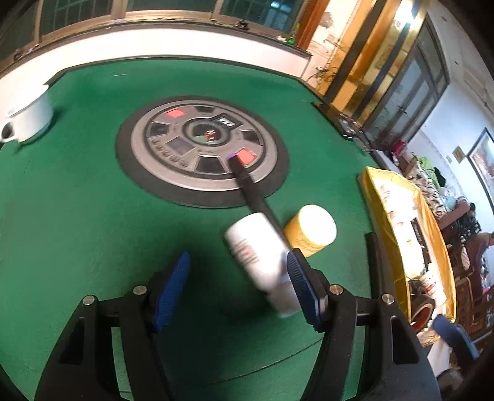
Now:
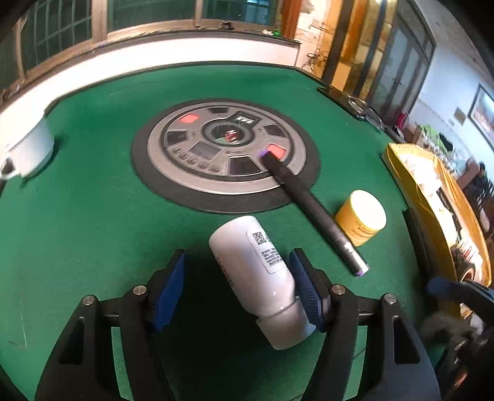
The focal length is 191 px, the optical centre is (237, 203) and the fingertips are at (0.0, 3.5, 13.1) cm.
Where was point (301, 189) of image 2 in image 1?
[256, 195]
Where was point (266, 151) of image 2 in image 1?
[234, 155]
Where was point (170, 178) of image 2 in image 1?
[144, 166]
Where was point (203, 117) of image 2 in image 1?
[188, 114]
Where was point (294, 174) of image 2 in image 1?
[253, 180]
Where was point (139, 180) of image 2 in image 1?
[117, 163]
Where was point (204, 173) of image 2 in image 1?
[174, 166]
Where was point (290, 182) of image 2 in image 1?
[247, 186]
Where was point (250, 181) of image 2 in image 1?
[212, 180]
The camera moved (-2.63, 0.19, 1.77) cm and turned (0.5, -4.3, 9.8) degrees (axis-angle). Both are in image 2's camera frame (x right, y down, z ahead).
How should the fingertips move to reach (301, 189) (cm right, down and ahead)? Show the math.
Match in image 1: (256, 195)
Lens distortion: too large to triangulate
Depth ≈ 16.5 cm
Right of the camera ≈ 5.7 cm
Down from the camera ≈ -1.2 cm
From the fingertips = (right, down, depth) - fingertips = (5.7, -1.2, 16.5) - (0.0, 3.5, 13.1) = (5.7, -4.7, 3.4) cm
Would closing now pinch that exact spot? no
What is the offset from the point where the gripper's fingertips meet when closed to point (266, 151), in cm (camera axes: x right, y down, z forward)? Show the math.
Match in image 1: (234, 155)
Lens distortion: small
Corrected for the turn = (234, 155) rotated by (-0.5, 4.3, -9.8) degrees = (240, 157)
Shift in x = 240 - 266 = -26 px
Pixels from centre = 240 - 237 = 3 px
Depth = (focal length · move right - pixels from centre · move ahead) / shift = (191 · (-2.63) - 3 · 1.77) / (-26) = (-502.33 - 5.31) / (-26) = -507.64 / (-26) = 19.5 cm
Right of the camera ≈ 3.1 cm
Down from the camera ≈ -5.4 cm
From the fingertips = (right, down, depth) - fingertips = (3.1, -5.4, 19.5) - (0.0, 3.5, 13.1) = (3.1, -8.9, 6.4) cm
Would closing now pinch that exact spot? no
